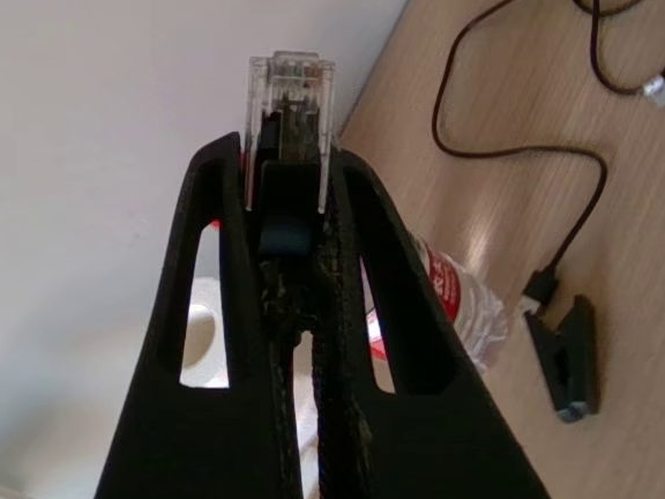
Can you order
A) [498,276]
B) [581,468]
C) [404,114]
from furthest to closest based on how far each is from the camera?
1. [404,114]
2. [498,276]
3. [581,468]

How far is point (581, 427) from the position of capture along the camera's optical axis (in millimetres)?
387

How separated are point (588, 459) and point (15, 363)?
0.310 metres

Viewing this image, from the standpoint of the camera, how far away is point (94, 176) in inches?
17.03

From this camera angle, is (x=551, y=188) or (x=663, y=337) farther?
(x=551, y=188)

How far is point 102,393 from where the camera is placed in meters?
0.473

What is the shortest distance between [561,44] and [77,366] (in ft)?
1.183

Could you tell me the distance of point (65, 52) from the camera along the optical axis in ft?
1.319

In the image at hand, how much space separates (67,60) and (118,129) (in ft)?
0.172

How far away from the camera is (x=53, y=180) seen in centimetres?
41.5

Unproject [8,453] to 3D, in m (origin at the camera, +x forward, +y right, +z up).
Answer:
(0.436, -0.196, -0.124)

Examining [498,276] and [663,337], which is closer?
[663,337]

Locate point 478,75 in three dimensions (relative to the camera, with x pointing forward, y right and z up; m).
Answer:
(0.511, 0.095, 0.116)

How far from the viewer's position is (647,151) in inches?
16.58

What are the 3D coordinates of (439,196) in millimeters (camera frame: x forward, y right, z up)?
(492, 65, 34)

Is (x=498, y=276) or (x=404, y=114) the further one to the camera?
(x=404, y=114)

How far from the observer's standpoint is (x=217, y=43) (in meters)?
0.470

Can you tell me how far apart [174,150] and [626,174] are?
0.850ft

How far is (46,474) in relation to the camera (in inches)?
18.04

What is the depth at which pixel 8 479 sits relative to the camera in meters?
0.439

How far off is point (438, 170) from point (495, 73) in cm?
7.4

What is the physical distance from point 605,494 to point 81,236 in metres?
0.305

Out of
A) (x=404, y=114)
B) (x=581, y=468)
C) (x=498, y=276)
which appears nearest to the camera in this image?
(x=581, y=468)
